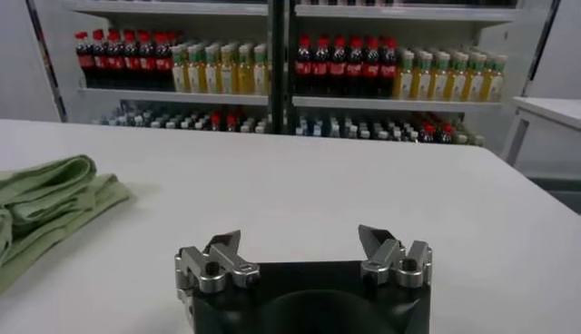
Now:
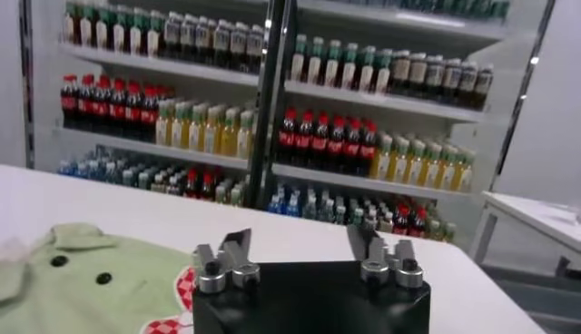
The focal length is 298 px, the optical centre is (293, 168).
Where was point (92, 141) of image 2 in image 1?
[115, 97]
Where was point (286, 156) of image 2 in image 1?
[305, 87]
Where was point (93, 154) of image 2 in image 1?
[120, 110]
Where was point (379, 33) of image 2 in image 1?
out of view
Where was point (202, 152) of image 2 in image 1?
[222, 93]
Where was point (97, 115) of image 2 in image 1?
[115, 70]
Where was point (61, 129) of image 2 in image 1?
[85, 89]
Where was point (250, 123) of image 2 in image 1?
[264, 57]
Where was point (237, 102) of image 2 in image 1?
[248, 37]
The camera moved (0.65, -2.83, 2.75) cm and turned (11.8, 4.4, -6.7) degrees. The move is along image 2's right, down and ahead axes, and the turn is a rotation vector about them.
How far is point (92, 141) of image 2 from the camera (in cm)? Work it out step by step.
Match in image 1: (115, 97)
Lens distortion: small
Without the rotation = (115, 97) rotated by (-11.8, -4.4, 6.7) degrees = (96, 136)
Disparity in y = 136 − 141 = -5 px, too small to triangulate
Depth ≈ 129.4 cm
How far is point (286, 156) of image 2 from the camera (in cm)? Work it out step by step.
Match in image 1: (305, 87)
Lens distortion: small
Without the rotation = (305, 87) rotated by (-11.8, -4.4, 6.7) degrees = (288, 151)
Disparity in y = 151 − 156 = -5 px, too small to triangulate
Depth ≈ 131.7 cm
